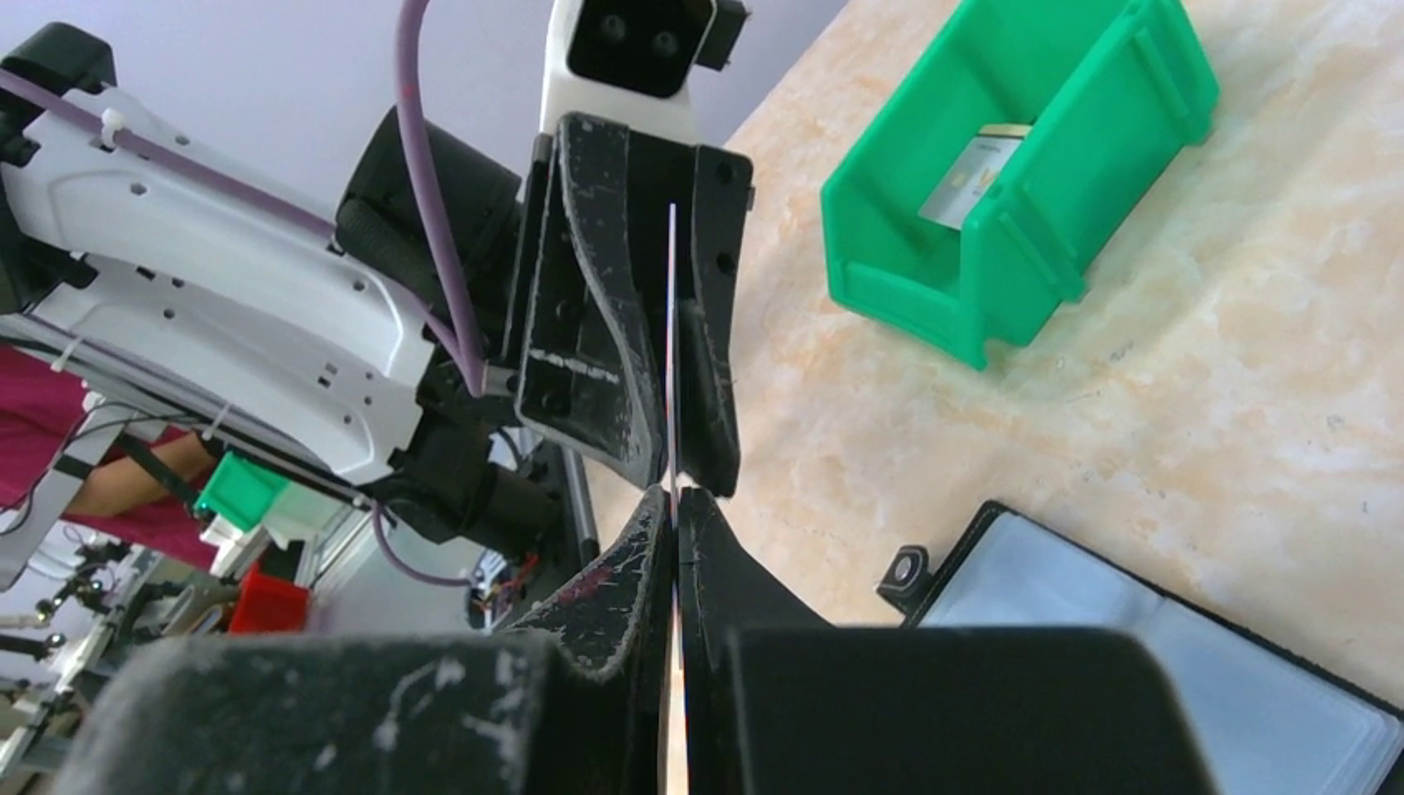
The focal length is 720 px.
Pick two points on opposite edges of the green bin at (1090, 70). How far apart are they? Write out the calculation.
True span ≈ 13.3 cm
Edge pixels: (909, 74), (1110, 234)
Span in pixels = sqrt((1110 - 909)^2 + (234 - 74)^2) = 257 px
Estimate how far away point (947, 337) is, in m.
0.33
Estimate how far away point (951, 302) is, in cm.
32.2
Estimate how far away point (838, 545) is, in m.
0.36
